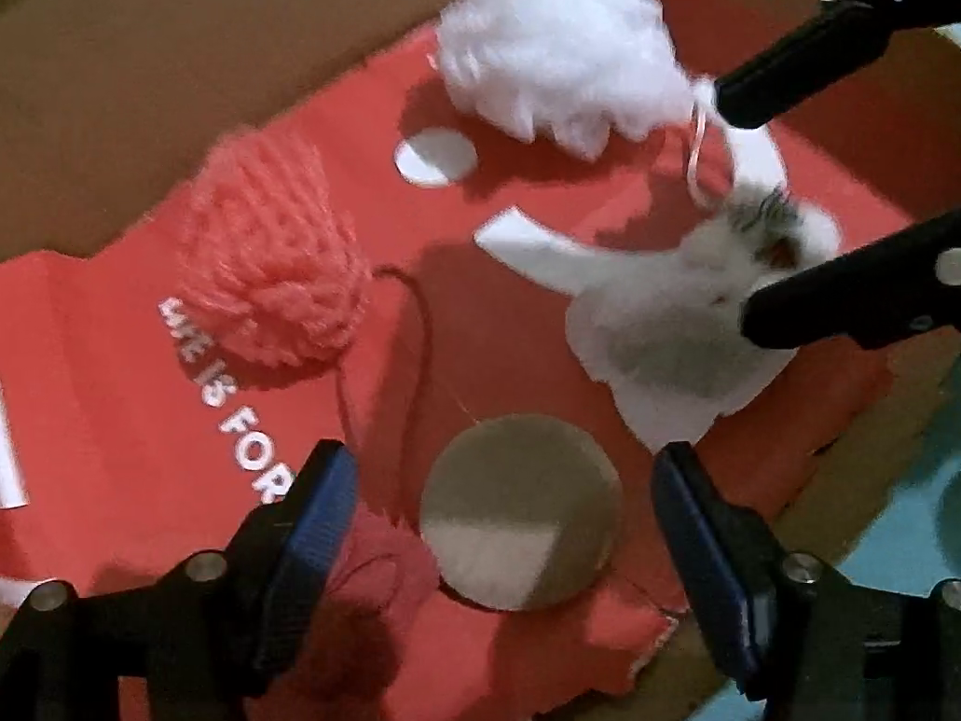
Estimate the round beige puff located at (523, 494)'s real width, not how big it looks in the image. about 5.3 cm
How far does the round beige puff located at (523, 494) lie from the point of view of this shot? about 14.8 cm
